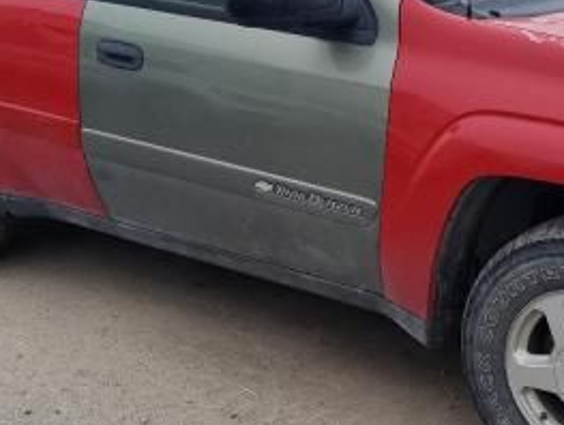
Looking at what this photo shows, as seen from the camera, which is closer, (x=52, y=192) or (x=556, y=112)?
(x=556, y=112)

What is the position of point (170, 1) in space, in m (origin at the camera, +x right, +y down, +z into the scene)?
(-0.34, -0.65, 3.47)

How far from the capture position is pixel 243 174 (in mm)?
3330

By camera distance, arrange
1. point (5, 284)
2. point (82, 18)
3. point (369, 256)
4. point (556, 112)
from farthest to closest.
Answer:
point (5, 284) → point (82, 18) → point (369, 256) → point (556, 112)

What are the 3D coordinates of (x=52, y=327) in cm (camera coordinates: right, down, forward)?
(-81, 41, 411)

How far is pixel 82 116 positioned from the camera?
12.3 ft

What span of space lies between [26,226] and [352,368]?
81.5 inches

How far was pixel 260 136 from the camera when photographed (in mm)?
3238

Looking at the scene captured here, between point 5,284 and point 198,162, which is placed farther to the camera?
point 5,284

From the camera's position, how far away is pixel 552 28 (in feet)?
8.95

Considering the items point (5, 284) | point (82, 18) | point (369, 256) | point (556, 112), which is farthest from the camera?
point (5, 284)

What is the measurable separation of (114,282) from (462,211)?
79.5 inches

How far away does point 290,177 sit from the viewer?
3.20 meters

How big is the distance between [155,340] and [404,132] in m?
1.44

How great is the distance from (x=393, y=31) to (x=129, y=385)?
146 cm

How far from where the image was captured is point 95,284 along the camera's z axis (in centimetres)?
450

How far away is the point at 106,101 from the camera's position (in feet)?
12.0

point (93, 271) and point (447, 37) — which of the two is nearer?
point (447, 37)

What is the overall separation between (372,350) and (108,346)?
2.97 feet

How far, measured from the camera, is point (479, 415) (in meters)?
3.05

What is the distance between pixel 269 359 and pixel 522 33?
152 cm

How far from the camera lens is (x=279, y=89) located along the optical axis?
10.3ft

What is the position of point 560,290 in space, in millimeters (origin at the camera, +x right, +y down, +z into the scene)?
(685, 195, 2679)
